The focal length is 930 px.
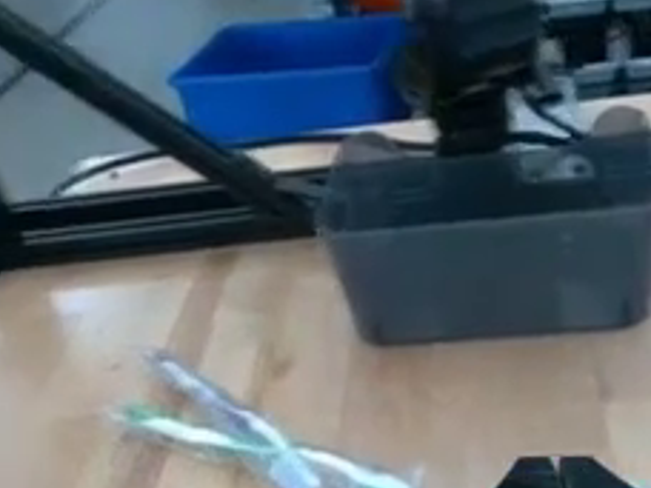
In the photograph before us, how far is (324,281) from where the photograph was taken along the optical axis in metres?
0.625

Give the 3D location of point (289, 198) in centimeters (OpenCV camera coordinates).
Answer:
(-2.3, -3.1, 67.0)

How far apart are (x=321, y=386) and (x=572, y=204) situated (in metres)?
0.198

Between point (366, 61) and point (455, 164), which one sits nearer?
point (455, 164)

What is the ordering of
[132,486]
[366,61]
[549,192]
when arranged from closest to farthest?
[132,486], [549,192], [366,61]

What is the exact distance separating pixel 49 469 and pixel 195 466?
0.274 ft

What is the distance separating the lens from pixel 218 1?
435.3 cm

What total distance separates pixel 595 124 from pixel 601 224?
0.421 ft

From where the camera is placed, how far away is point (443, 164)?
1.981 feet

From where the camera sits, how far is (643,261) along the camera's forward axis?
479 mm

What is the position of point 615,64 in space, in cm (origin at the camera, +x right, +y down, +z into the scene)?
(70.0, -43.3, 218.6)

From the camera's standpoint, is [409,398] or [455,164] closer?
[409,398]

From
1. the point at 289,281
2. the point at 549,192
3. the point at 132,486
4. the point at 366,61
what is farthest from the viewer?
the point at 366,61

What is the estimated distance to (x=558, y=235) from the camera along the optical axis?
1.573 ft

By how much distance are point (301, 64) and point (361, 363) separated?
6.900 ft

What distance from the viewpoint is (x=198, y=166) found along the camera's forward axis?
2.170 ft

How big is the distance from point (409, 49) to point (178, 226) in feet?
0.710

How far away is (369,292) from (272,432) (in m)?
0.099

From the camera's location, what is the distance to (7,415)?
566 millimetres

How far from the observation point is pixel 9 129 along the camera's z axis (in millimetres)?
3398

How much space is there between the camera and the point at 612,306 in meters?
0.496

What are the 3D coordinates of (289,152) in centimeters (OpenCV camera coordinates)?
(-2.7, -7.6, 80.6)
